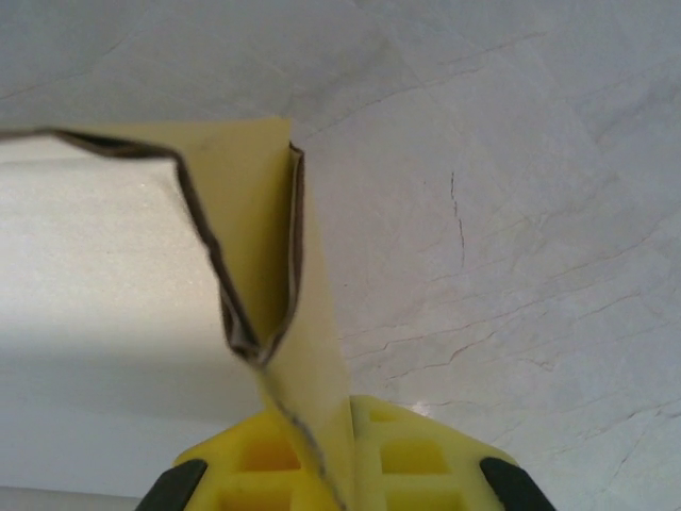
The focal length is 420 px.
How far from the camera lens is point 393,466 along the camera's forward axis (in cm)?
7.3

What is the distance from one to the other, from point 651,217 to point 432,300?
13.3cm

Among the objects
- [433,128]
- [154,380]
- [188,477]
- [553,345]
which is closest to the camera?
[188,477]

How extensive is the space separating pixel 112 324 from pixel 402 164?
14.5 cm

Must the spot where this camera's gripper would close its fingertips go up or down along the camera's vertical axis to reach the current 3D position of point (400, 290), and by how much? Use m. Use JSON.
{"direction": "up", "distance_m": 0.019}

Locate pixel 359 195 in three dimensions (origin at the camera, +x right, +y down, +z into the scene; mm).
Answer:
(11, -28, 192)

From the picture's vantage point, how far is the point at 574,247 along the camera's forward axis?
0.216m

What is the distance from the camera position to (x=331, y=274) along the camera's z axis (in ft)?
0.633

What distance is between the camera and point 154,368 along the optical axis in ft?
0.578

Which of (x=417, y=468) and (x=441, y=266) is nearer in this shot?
(x=417, y=468)

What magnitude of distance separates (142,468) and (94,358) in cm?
5.4

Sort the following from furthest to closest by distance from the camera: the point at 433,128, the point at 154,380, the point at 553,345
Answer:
the point at 553,345 → the point at 433,128 → the point at 154,380

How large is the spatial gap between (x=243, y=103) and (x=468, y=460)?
0.535ft

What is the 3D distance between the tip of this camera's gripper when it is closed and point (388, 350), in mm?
111

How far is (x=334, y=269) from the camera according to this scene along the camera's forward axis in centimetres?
19.3

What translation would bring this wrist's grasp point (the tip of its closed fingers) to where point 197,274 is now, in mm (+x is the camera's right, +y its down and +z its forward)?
(-59, -28, 82)

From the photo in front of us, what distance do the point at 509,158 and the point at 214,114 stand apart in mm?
141

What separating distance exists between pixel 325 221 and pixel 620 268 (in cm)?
16.3

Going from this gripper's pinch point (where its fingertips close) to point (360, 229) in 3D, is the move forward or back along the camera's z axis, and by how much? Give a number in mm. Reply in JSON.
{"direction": "forward", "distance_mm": 101}

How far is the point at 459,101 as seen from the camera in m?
0.198

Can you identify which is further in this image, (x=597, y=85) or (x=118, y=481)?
(x=597, y=85)

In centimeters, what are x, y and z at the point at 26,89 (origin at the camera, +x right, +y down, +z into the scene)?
(-12.2, -6.6, 16.4)

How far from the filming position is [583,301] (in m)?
0.220

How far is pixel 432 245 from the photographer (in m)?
0.201

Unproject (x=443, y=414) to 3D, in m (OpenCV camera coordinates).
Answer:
(0.054, 0.079, 0.209)

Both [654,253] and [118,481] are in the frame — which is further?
[654,253]

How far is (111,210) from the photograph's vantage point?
17.6cm
